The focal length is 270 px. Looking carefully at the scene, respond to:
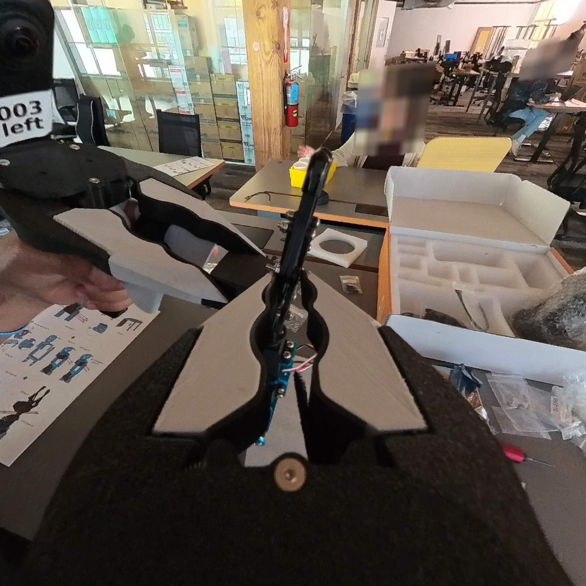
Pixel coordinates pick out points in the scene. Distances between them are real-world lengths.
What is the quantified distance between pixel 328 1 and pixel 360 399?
17.739ft

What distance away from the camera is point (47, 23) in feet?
0.457

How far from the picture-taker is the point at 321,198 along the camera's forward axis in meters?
1.465

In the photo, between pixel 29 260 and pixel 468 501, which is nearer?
pixel 468 501

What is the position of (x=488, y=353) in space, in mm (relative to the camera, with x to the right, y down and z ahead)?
(303, 94, 413)

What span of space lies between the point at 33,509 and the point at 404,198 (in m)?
0.970

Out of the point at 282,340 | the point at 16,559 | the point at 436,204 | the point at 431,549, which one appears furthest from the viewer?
the point at 436,204

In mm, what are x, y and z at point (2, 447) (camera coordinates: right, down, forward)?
(-378, 203, 350)

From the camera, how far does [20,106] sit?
15.6 centimetres

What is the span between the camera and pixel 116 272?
0.481 feet

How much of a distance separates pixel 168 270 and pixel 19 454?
0.411 m

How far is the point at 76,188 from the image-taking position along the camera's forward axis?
16.1 cm

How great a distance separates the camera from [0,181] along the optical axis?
5.75 inches

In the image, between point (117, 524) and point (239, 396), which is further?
point (239, 396)

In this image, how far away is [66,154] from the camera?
0.180 metres

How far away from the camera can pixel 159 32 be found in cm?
363.7

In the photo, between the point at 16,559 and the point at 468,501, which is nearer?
the point at 468,501

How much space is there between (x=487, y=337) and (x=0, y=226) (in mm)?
4154

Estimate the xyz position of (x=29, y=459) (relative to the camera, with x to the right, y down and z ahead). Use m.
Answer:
(-0.334, 0.213, 0.341)

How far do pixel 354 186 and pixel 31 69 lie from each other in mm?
1710

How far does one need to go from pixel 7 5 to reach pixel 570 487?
0.618 meters

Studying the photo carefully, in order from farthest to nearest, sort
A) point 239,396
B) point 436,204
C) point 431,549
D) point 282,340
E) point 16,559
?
point 436,204, point 16,559, point 282,340, point 239,396, point 431,549

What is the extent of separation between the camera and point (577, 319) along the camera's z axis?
412 mm
